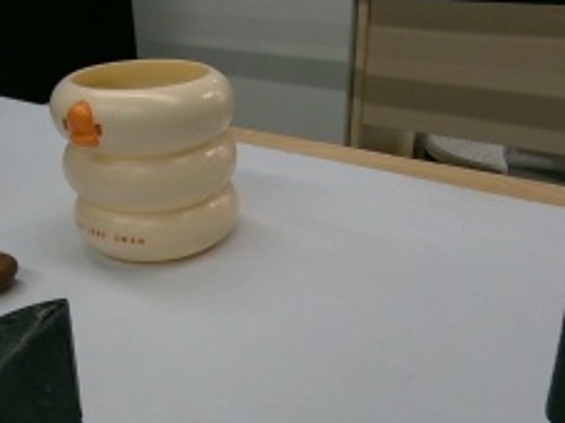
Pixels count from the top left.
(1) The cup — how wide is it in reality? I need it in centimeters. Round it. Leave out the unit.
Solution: 9
